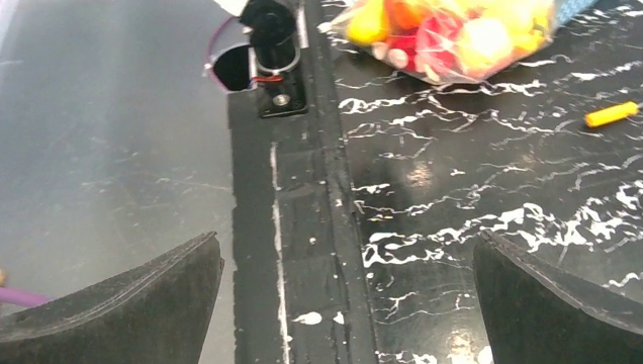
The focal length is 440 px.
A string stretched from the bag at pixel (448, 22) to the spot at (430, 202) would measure 9in.
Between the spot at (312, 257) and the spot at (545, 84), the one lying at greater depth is the spot at (545, 84).
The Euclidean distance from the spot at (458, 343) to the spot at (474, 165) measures 9in.
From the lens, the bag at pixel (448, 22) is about 21in away.
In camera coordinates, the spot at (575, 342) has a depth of 3in.
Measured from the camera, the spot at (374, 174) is 22in away.
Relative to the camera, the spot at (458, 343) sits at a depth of 17in.
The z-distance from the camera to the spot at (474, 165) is 21in.
